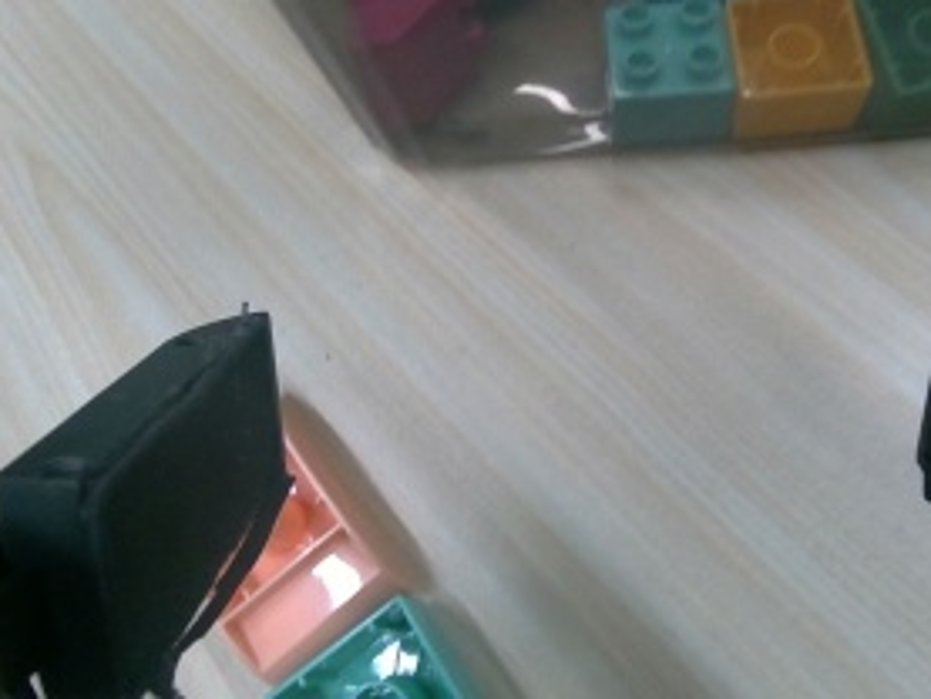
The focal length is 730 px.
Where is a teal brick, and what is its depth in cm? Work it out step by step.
Location: (670, 45)
Opposite edges: (665, 3), (676, 144)
Size in pixels = √((676 − 665)² + (144 − 3)²) = 141 px
Physical size ≈ 3.8 cm
Depth = focal length × physical size ÷ size in pixels = 730 × 3.8 ÷ 141 = 19.7 cm
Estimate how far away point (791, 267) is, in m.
0.189
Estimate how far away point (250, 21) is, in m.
0.248
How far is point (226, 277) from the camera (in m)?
0.205
